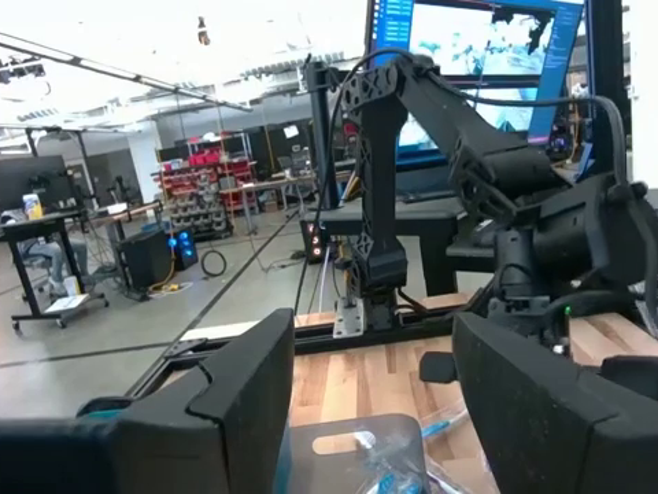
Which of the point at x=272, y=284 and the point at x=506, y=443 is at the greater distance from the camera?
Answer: The point at x=272, y=284
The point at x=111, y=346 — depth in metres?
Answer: Approximately 3.25 metres
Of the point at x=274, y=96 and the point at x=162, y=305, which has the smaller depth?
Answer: The point at x=162, y=305
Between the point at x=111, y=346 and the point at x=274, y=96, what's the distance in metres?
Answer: Approximately 3.67 metres
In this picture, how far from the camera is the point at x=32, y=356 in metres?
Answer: Approximately 3.34 metres
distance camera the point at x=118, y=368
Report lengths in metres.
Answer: Approximately 2.90 metres
